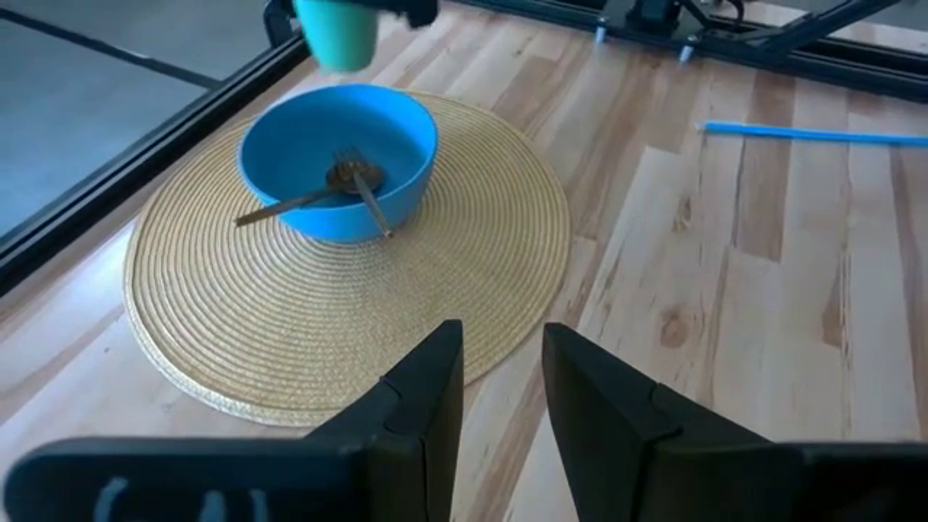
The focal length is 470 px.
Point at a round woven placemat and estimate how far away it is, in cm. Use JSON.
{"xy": [279, 316], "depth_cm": 35.8}
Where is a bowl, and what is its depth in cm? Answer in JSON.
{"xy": [337, 118], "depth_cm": 42.4}
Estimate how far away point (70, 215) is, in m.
0.41
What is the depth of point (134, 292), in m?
0.37
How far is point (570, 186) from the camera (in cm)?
45.2
